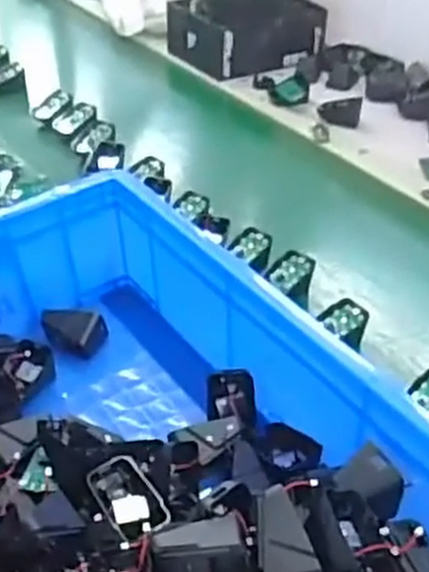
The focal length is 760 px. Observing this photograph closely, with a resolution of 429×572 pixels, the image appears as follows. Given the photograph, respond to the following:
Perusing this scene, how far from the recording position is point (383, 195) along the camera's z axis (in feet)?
3.876

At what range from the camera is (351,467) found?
54.9cm

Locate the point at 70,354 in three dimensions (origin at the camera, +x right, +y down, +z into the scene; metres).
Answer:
(-0.152, 0.072, 0.797)

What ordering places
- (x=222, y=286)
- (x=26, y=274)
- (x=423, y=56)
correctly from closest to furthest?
(x=222, y=286) < (x=26, y=274) < (x=423, y=56)

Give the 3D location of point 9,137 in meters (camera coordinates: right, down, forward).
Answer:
(-0.348, -0.243, 1.352)

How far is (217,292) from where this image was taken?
2.350 ft

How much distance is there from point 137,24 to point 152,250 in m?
0.959

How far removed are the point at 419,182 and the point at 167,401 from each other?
1.919ft

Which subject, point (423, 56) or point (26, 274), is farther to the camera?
point (423, 56)

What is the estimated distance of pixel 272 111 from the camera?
1391mm

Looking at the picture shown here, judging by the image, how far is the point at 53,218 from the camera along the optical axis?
2.696 feet

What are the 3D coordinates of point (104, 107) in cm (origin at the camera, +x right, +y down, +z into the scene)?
(-28.1, -43.8, 204.9)

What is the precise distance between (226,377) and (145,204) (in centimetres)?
21.1

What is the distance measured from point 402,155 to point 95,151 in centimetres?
46.5

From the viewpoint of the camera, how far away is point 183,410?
75.9 centimetres

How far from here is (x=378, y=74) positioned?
57.42 inches

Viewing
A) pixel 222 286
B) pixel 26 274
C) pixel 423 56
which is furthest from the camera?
pixel 423 56

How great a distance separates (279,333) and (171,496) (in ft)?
0.548

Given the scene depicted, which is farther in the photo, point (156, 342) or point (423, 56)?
point (423, 56)

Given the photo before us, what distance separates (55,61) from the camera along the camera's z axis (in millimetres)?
2183

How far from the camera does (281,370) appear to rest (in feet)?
2.208

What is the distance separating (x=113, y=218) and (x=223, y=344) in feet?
0.674
